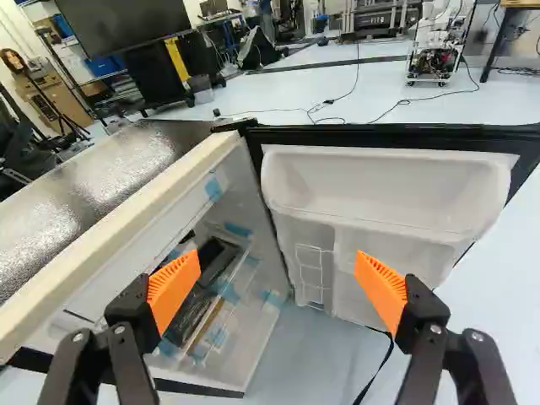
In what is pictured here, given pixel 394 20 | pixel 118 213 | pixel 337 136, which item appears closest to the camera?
pixel 118 213

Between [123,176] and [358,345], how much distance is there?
0.92 m

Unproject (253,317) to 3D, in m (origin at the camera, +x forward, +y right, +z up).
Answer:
(0.855, -0.104, -0.457)

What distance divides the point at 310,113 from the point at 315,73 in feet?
5.44

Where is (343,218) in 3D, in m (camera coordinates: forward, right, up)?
(0.410, 0.134, -0.018)

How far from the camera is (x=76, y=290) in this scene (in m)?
0.22

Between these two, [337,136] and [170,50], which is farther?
[170,50]

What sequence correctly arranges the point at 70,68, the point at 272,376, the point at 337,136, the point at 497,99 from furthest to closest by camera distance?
the point at 70,68, the point at 497,99, the point at 272,376, the point at 337,136

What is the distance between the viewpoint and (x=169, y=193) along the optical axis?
0.30m

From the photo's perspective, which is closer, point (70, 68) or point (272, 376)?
point (272, 376)

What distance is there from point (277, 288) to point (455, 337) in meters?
0.87

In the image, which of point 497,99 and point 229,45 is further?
point 229,45

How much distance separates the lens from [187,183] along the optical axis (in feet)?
1.07

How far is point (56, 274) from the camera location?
0.22m

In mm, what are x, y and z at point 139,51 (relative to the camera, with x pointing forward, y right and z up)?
(3039, -2133, 2454)

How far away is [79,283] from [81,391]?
200mm

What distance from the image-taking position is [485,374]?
8.1cm

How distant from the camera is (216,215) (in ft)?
2.37

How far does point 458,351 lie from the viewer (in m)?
0.10

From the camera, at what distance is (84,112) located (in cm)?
379.7

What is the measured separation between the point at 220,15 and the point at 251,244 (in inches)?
277.37

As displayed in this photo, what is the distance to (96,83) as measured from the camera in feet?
12.22

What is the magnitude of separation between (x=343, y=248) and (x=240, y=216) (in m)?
0.34
